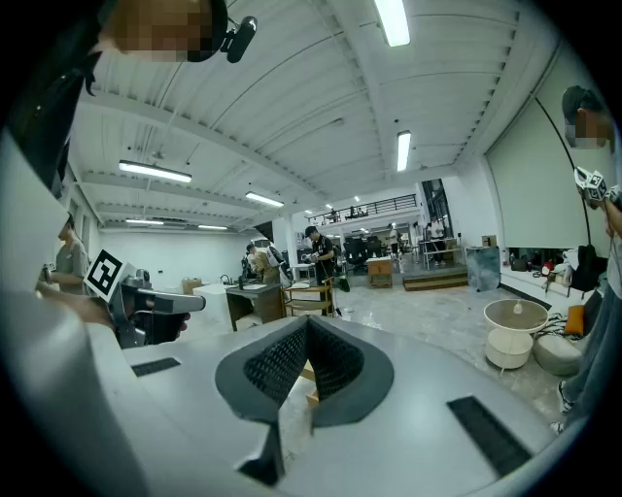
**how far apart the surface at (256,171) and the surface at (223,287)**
2.62 meters

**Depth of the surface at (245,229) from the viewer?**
5.55 meters

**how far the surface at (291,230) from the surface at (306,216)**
0.94 meters

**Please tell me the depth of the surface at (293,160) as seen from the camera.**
2.49 meters

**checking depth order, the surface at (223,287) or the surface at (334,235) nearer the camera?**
the surface at (223,287)

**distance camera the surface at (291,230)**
4.76 meters

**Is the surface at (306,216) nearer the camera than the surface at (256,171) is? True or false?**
false

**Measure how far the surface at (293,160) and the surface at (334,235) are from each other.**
3.51 meters

